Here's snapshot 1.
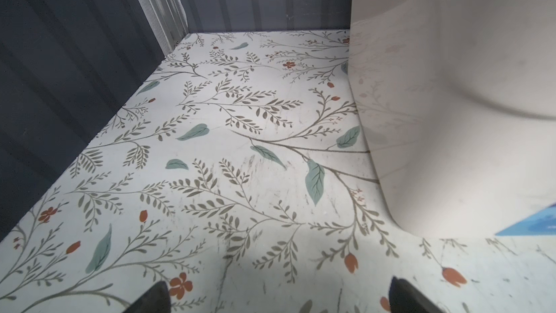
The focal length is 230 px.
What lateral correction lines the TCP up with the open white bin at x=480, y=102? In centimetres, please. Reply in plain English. Laterally, the open white bin at x=480, y=102 lies away from the gripper tips by 6.2 cm right.
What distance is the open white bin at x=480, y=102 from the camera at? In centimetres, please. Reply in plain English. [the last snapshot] The estimated depth of the open white bin at x=480, y=102 from the camera is 6.8 cm.
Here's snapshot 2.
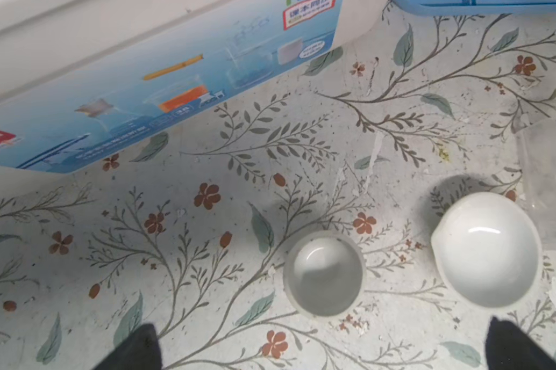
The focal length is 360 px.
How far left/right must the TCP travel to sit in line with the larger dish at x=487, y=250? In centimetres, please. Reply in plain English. Relative to the jaws, the side-to-side position of the larger dish at x=487, y=250 is 10.7 cm right.
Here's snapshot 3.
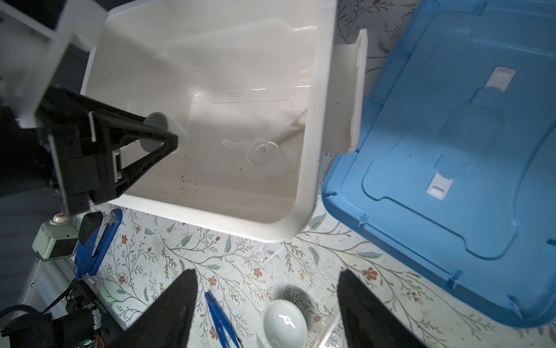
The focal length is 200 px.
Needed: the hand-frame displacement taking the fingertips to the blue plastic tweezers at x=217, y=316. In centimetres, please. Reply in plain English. The fingertips will meet the blue plastic tweezers at x=217, y=316 after a gripper-frame move of 8.1 cm left, 26.1 cm down and 12.5 cm forward.
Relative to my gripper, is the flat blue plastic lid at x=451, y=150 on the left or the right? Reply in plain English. The side of the gripper that the flat blue plastic lid at x=451, y=150 is on is the right.
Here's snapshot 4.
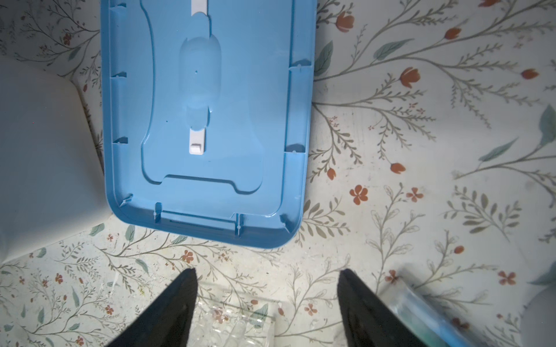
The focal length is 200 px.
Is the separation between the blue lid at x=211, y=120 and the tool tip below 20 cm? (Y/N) Y
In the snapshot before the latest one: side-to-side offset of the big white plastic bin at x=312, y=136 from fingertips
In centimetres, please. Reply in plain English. To line the gripper up with the big white plastic bin at x=312, y=136, it needs to move 3.3 cm right.
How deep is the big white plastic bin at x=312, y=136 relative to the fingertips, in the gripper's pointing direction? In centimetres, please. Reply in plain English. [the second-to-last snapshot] Along the gripper's pointing direction, the big white plastic bin at x=312, y=136 lies ahead of the fingertips by 7.0 cm.
